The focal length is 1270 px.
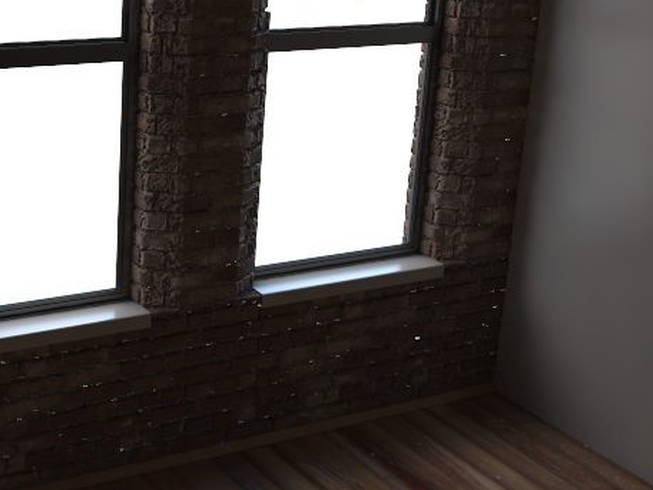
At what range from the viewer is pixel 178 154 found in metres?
4.79

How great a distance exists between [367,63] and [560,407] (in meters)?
1.77

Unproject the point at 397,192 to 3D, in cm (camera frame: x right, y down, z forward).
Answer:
(31, -23, 570)

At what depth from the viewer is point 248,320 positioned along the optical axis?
5235 mm

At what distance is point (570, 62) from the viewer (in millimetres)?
5507

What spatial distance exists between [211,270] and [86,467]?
92 centimetres

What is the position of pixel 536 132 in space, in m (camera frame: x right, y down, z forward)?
(0.92, -0.50, 5.73)

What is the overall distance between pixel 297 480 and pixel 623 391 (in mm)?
1431

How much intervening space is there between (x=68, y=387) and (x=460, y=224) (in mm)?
1947

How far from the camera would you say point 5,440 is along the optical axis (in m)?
4.74

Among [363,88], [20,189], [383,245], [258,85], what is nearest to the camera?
[20,189]

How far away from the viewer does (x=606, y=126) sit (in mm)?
5392

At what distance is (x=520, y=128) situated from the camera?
18.9 ft

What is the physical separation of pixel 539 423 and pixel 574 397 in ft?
0.78

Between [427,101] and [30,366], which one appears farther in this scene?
[427,101]

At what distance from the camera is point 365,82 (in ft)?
17.7

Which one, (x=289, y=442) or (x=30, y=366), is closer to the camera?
(x=30, y=366)

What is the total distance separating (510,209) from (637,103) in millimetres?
866

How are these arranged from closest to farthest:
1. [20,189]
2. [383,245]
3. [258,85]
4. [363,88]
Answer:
[20,189]
[258,85]
[363,88]
[383,245]

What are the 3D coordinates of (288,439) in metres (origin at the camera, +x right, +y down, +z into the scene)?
(-0.17, 0.83, 5.51)

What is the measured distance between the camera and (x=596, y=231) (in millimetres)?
5518

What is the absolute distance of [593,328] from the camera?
5611 millimetres
